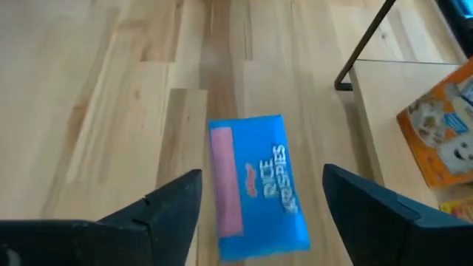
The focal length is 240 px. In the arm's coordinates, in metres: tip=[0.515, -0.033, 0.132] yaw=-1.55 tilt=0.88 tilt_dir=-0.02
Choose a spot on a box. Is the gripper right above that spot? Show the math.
Box: pixel (254, 184)
Going straight down, the gripper lands at: (260, 182)
Gap right in the image: about -0.003 m
Gap up in the image: about -0.001 m
Image right, in the arm's axes = (cos(yaw), sin(yaw)) = (cos(-1.55), sin(-1.55)) = (0.021, -1.000)
Image up, in the arm's axes = (-sin(yaw), cos(yaw)) = (1.000, 0.021)
Move = gap right * image right + gap up * image up = -0.003 * (0.021, -1.000) + (-0.001) * (1.000, 0.021) = (-0.001, 0.003) m
Target = tip + move = (0.515, -0.033) + (-0.001, 0.003) = (0.514, -0.030) m
Length of the move = sqrt((-0.001)^2 + 0.003^2) = 0.003 m
Lined up (within 0.02 m)? 0.003 < 0.02, so yes
